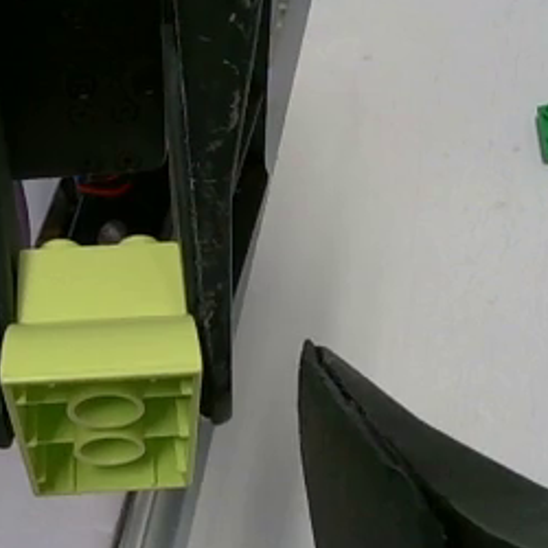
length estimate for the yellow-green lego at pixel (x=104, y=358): 2 inches.
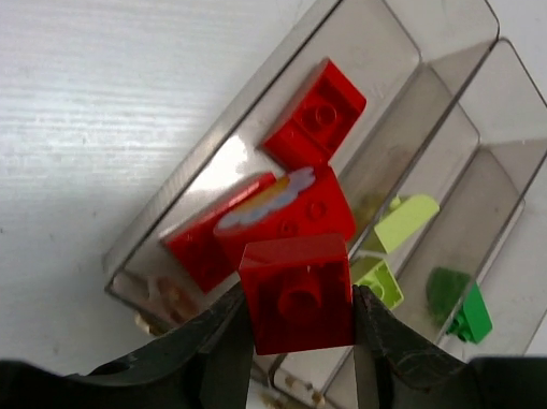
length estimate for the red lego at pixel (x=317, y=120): 2 inches.
